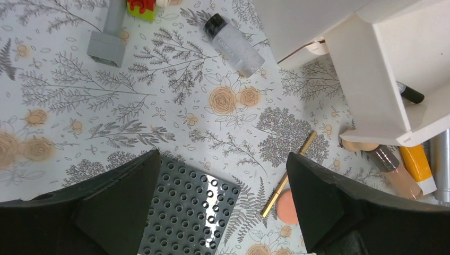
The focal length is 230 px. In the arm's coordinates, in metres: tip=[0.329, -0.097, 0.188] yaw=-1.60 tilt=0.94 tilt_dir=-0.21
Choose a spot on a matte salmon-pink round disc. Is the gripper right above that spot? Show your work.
Matte salmon-pink round disc: at (286, 212)
Going straight down, the gripper lands at: (194, 149)
Offset right in the image ≈ 0.139 m
Offset up in the image ≈ -0.095 m
Image right, in the arm's axes = (cos(yaw), sin(yaw)) = (cos(-1.60), sin(-1.60)) = (-0.029, -1.000)
Image up, in the arm's axes = (-sin(yaw), cos(yaw)) = (1.000, -0.029)
Move = offset right · image right + offset up · image up = 0.139 · (-0.029, -1.000) + (-0.095) · (1.000, -0.029) = (-0.099, -0.136) m
Goal = tip + move = (0.329, -0.097) + (-0.099, -0.136) = (0.230, -0.233) m
Length of the move = √((-0.099)² + (-0.136)²) = 0.168 m
Lined up (within 0.02 m)? 0.168 ≥ 0.02, so no
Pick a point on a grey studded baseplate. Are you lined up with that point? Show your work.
Grey studded baseplate: at (194, 200)
Going straight down, the gripper lands at: (194, 149)
Offset right in the image ≈ 0.000 m
Offset up in the image ≈ -0.069 m
Image right, in the arm's axes = (cos(yaw), sin(yaw)) = (cos(-1.60), sin(-1.60)) = (-0.029, -1.000)
Image up, in the arm's axes = (-sin(yaw), cos(yaw)) = (1.000, -0.029)
Move = offset right · image right + offset up · image up = 0.000 · (-0.029, -1.000) + (-0.069) · (1.000, -0.029) = (-0.069, 0.002) m
Goal = tip + move = (0.329, -0.097) + (-0.069, 0.002) = (0.260, -0.095) m
Length of the move = √((-0.069)² + 0.002²) = 0.069 m
Lined up (within 0.02 m)? 0.069 ≥ 0.02, so no
